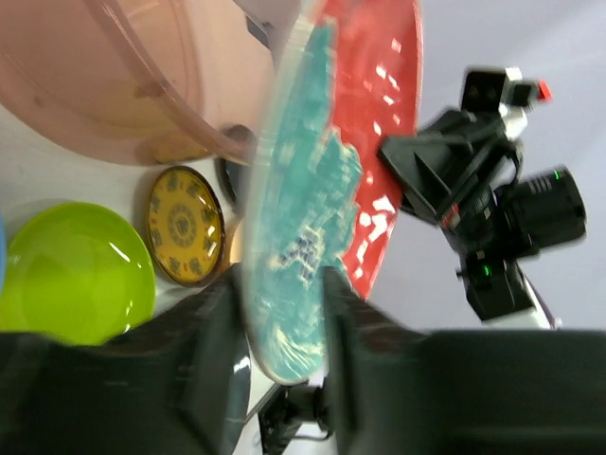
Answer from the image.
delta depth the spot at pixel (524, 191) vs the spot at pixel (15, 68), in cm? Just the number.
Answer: 4.6
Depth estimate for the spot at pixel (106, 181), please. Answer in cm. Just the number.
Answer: 36.5
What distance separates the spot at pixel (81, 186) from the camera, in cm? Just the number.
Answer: 33.9
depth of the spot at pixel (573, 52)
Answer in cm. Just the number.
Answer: 70.5
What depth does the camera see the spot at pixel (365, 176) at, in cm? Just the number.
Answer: 25.0
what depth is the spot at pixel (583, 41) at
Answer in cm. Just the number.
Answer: 69.7
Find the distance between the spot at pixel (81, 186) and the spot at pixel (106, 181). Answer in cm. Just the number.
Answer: 2.9
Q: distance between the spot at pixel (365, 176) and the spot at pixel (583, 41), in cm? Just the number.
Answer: 74.3
